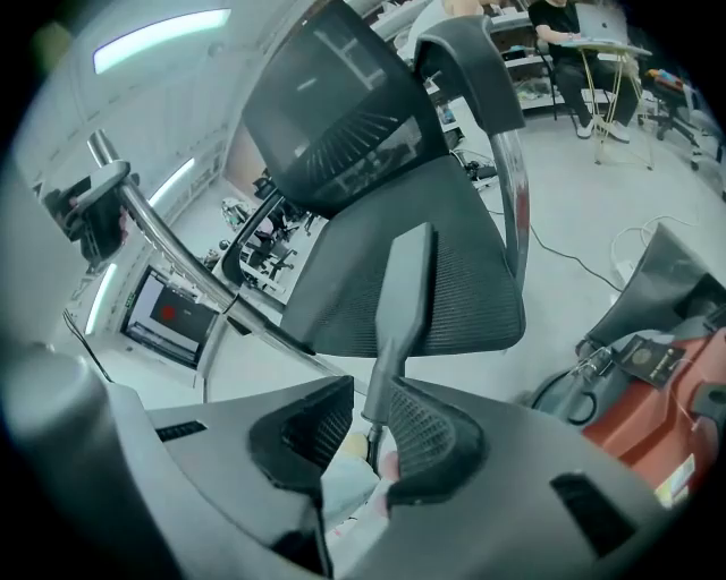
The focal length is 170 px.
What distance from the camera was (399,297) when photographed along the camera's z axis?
0.634 feet

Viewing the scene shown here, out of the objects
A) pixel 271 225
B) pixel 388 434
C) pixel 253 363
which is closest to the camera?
pixel 388 434

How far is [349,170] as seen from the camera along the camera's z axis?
1.353 feet

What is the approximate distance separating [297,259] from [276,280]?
524 mm

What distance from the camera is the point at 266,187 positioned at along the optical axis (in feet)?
7.277

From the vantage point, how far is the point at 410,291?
0.188 meters

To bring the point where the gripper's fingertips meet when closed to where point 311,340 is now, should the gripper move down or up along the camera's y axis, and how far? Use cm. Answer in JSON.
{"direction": "down", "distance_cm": 3.3}

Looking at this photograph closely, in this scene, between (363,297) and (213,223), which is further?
(213,223)

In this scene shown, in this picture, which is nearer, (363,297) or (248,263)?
(363,297)

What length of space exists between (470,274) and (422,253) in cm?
6.2

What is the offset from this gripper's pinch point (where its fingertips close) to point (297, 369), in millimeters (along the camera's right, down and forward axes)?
(-525, 531, 1087)

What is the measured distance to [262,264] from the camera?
87.79 inches

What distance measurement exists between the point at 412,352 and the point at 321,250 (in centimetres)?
39.5

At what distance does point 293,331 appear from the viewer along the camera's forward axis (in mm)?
355

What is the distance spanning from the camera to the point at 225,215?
171.0 cm

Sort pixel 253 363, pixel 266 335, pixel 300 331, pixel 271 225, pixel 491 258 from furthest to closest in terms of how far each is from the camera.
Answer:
pixel 271 225
pixel 253 363
pixel 300 331
pixel 266 335
pixel 491 258

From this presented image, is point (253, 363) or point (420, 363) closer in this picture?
point (420, 363)

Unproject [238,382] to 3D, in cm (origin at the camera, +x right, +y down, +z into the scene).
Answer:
(-171.9, 119.1, 182.5)

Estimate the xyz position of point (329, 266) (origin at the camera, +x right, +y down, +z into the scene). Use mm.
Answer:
(-89, -61, 390)

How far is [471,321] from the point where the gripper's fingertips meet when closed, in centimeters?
11.7

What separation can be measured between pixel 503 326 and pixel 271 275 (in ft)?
9.105

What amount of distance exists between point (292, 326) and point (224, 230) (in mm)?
5537

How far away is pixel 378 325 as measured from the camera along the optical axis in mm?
192

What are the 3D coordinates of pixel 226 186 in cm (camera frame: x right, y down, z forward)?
(-410.4, -310.6, 367.5)

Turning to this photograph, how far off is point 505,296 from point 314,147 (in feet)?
1.784

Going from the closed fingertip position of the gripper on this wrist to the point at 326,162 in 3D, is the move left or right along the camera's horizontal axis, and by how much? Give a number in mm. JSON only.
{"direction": "left", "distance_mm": 109}

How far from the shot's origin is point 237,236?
0.377 metres
